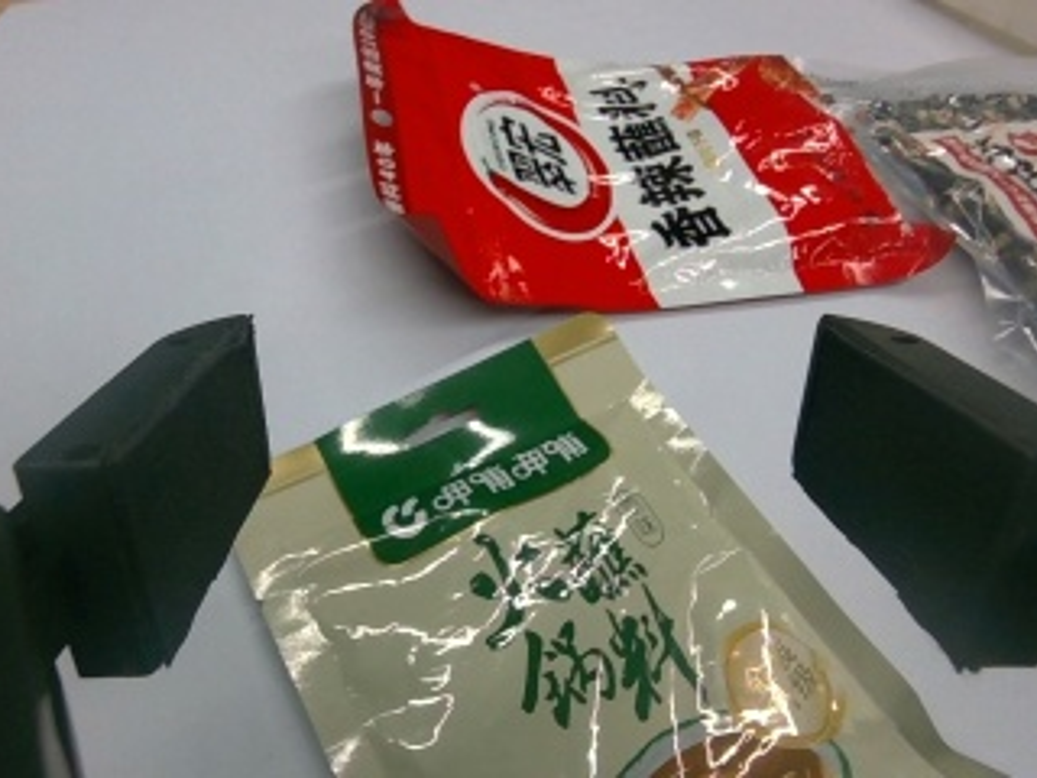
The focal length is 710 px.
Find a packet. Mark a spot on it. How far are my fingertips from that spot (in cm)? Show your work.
Where the fingertips would meet: at (519, 358), depth: about 10.8 cm
Packet: at (617, 186), depth: about 28.7 cm
Ahead = object depth - fingertip depth = 28.7 - 10.8 = 17.9 cm
Right of the fingertips: about 4.8 cm
Down from the fingertips: about -7.8 cm
Distance = sqrt(ahead^2 + right^2 + down^2) = sqrt(17.9^2 + 4.8^2 + (-7.8)^2) = 20.1 cm
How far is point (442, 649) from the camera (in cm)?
16.3
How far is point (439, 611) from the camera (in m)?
0.17
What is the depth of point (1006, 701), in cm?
17.9
